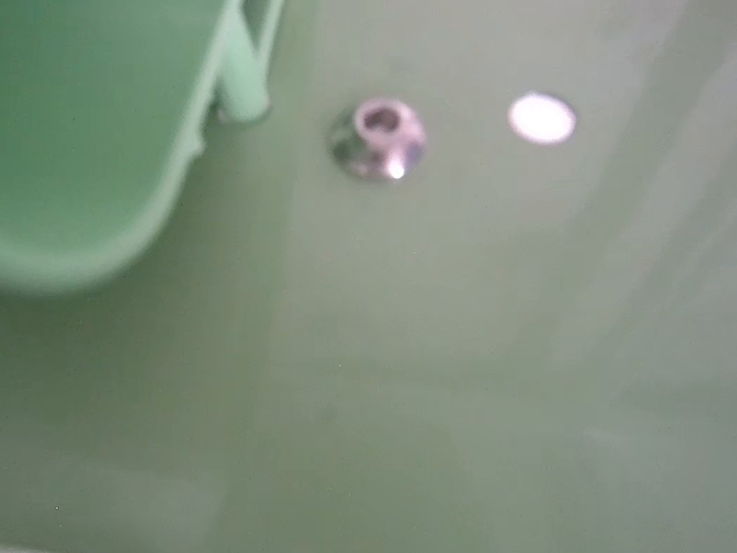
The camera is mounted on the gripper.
**How far off is the spot at pixel <279, 229> from the spot at pixel <455, 295> (millimetres)?**
approx. 16 mm

**depth from camera for the spot at pixel <363, 155>
Give it in millimetres.**
approx. 45 mm

**How much distance lies between the spot at pixel <514, 70> and the spot at pixel <326, 199>, point to point (millimetres)?**
approx. 25 mm

**Camera-to-spot at pixel <455, 295> range (millimetres)?**
approx. 40 mm

**How far into the scene is the spot at pixel <514, 70>, counting from the camera (millimetres)?**
approx. 52 mm

